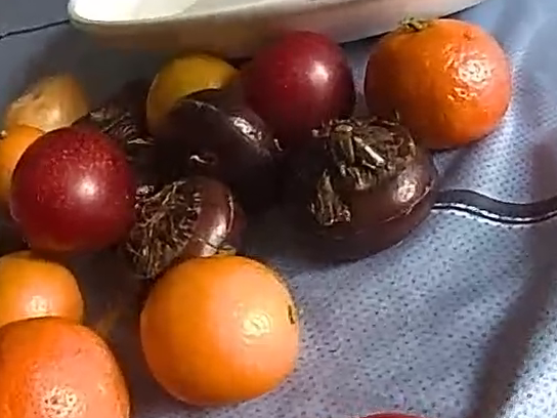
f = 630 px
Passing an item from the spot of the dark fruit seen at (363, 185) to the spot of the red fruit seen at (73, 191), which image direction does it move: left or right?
left
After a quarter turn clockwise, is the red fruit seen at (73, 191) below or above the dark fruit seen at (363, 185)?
above
